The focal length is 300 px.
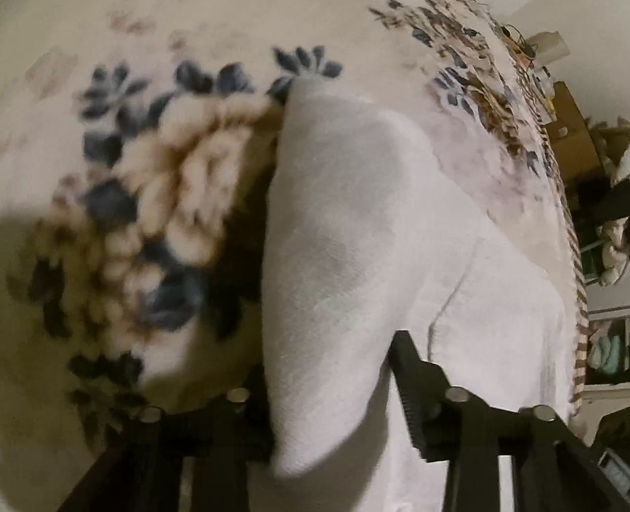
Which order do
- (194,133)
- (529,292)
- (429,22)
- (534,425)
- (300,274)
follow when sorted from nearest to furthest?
1. (534,425)
2. (300,274)
3. (194,133)
4. (529,292)
5. (429,22)

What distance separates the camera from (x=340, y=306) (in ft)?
0.34

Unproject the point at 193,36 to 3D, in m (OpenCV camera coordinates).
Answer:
(-0.081, -0.139, 0.144)

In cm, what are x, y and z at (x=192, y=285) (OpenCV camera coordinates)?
(-5.3, 1.2, 12.3)

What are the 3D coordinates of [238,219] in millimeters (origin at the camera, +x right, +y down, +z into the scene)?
(-36, -17, 138)

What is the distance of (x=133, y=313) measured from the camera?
10.8 centimetres

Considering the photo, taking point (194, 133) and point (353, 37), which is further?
point (353, 37)

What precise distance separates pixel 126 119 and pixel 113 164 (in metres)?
0.03

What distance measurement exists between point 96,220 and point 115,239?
13 mm

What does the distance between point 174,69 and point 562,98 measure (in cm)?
177.5

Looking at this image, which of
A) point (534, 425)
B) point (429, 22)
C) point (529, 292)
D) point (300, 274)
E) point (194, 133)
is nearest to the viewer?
point (534, 425)

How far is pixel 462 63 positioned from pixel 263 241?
43.0 cm

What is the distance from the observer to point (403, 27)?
285 millimetres

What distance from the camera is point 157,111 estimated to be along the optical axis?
0.416ft

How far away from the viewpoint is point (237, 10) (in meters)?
0.16

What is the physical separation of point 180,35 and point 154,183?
0.349 feet

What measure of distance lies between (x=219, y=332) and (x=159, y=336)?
26 millimetres

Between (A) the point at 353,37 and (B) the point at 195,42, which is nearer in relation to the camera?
(B) the point at 195,42

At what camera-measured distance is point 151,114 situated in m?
0.12

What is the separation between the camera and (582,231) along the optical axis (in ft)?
3.81

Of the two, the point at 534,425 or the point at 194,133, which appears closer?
the point at 534,425

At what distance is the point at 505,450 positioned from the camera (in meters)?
0.06

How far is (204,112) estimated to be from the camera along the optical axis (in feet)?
0.46
